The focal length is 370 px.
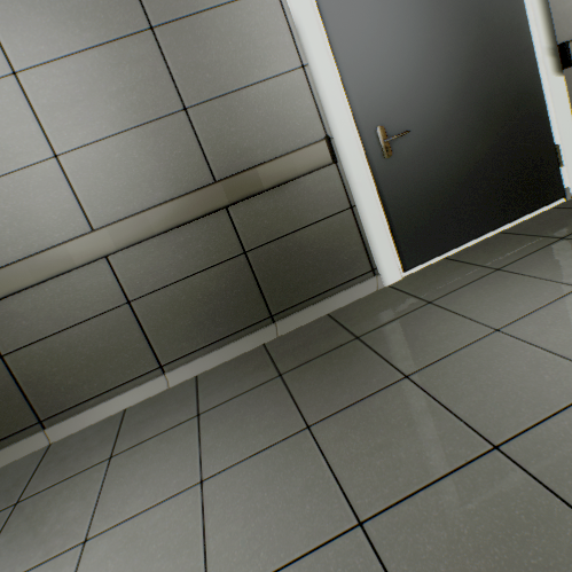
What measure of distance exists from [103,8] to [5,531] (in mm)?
2757

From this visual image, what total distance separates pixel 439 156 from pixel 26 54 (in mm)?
2702

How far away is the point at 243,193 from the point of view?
7.56ft

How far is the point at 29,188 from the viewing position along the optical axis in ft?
6.64

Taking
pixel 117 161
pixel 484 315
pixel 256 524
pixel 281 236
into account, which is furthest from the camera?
pixel 281 236

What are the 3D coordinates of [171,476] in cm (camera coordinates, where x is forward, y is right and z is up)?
(170, -52, -84)

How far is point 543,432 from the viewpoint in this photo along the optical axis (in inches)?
50.1

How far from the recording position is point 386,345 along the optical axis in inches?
80.3

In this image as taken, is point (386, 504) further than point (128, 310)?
No

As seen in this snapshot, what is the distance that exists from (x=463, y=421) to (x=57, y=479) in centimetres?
201

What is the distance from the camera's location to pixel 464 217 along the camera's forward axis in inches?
111

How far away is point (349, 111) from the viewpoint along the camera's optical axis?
7.92 feet

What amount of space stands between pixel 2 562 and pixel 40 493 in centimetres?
37

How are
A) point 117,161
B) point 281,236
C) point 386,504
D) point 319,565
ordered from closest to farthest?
point 319,565 < point 386,504 < point 117,161 < point 281,236

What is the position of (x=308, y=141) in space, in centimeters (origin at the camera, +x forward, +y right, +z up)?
(239, 15, 98)

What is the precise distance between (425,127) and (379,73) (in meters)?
0.50

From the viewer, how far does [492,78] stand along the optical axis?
103 inches

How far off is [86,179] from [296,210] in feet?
4.37

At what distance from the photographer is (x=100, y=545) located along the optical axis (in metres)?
1.48

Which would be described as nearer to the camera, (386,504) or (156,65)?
(386,504)

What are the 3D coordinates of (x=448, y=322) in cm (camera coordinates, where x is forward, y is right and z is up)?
(203, 86, -18)

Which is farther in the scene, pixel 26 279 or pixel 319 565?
pixel 26 279

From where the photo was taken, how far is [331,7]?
87.5 inches
